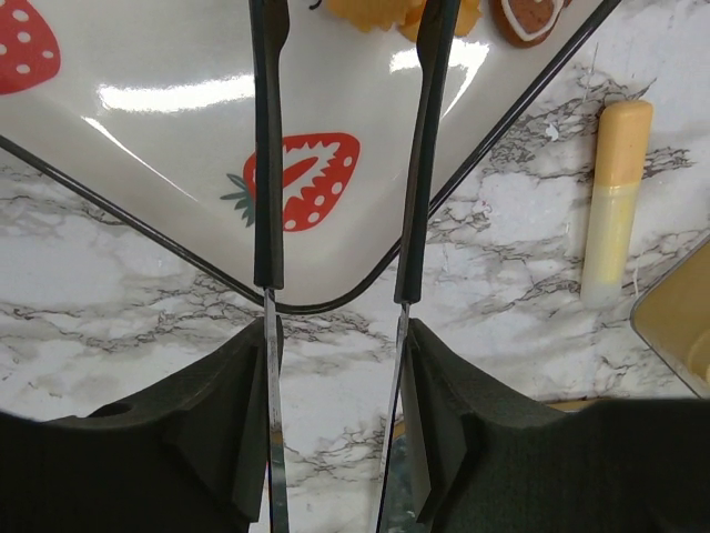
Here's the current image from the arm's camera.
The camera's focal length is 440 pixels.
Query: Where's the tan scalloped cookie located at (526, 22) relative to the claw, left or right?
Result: Right
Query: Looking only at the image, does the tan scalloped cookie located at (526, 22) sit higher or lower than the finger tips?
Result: Higher
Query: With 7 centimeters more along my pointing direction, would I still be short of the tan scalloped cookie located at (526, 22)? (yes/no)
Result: Yes
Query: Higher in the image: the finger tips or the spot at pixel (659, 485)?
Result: The finger tips
